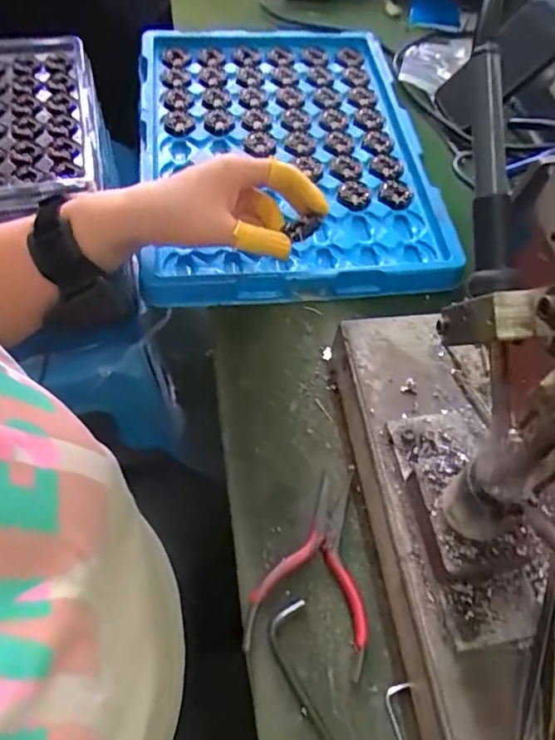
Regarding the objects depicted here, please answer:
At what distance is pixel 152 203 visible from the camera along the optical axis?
417 millimetres

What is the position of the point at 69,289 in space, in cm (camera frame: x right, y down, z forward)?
(-15.7, -6.1, 42.5)

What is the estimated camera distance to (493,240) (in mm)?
296

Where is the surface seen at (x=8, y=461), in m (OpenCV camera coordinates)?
(-0.134, 0.046, 0.281)

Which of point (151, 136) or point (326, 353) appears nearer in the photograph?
point (326, 353)

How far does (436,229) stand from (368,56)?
0.31 m

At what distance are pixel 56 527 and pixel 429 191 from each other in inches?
17.01

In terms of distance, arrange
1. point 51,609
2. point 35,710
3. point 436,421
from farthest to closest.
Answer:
point 436,421 → point 51,609 → point 35,710

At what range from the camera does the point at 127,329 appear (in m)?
0.80

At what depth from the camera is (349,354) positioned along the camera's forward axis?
386 mm

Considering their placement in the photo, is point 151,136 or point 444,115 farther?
point 444,115

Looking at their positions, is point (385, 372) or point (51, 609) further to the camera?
point (385, 372)

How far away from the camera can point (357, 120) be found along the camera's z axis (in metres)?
0.60

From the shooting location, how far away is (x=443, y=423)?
35.0cm

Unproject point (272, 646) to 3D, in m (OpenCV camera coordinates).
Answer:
(-0.003, 0.161, 0.328)

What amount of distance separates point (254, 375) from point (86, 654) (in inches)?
8.36

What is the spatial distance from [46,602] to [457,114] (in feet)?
2.01

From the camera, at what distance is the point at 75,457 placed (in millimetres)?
317

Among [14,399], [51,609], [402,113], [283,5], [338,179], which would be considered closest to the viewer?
[51,609]

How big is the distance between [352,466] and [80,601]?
0.19 meters

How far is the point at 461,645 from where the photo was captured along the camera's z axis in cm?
28.3

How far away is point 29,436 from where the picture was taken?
0.29 m

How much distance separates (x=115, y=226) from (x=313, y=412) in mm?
204
